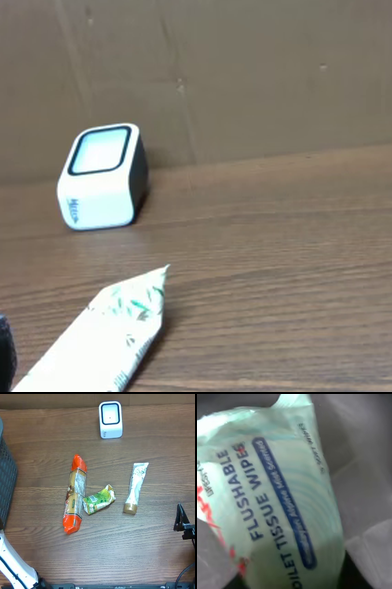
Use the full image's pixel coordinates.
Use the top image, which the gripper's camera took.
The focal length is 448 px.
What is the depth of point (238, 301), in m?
0.374
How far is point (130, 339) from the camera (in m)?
0.321
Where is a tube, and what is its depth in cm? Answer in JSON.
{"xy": [88, 358], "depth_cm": 30.0}
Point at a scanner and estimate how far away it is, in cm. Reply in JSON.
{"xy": [101, 178], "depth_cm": 51.3}
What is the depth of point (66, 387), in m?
0.282
